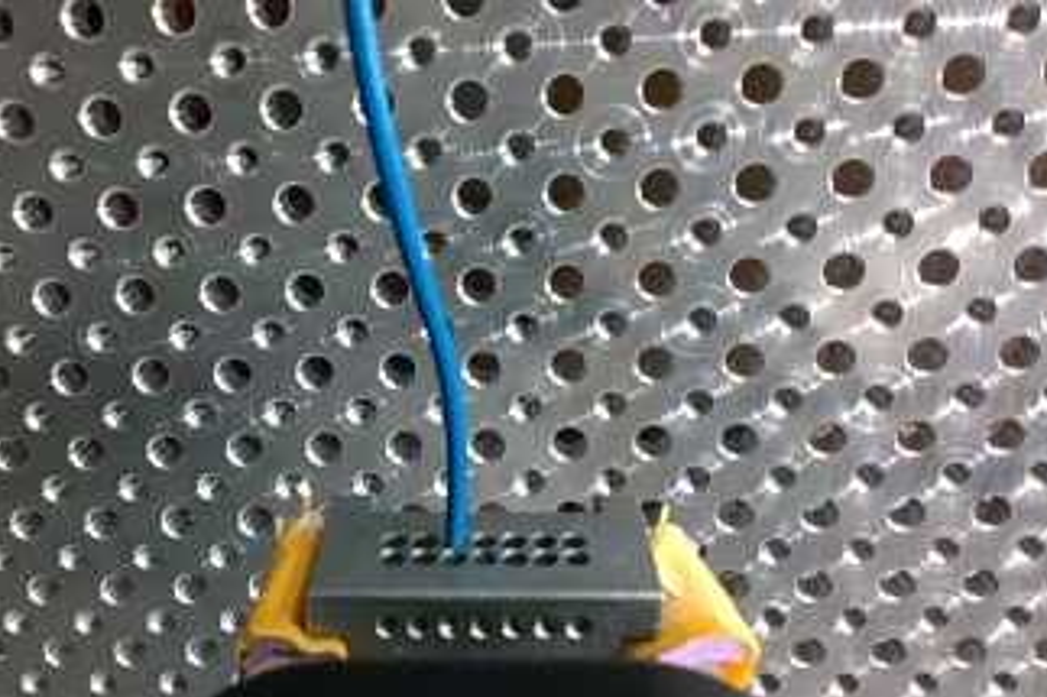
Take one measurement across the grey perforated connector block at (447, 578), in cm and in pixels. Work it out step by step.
Physical size: about 4.3 cm
Edge pixels: (312, 578), (656, 578)
Size in pixels = 656 - 312 = 344 px
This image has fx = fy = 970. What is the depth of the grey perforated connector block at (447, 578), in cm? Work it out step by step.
Depth = focal length * physical size / size in pixels = 970 * 4.3 / 344 = 12.1 cm
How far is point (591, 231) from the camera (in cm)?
21.6
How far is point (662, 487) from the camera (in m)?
0.24
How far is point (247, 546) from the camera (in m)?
0.25
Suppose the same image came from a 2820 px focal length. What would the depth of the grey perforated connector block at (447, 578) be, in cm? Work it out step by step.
Depth = focal length * physical size / size in pixels = 2820 * 4.3 / 344 = 35.2 cm
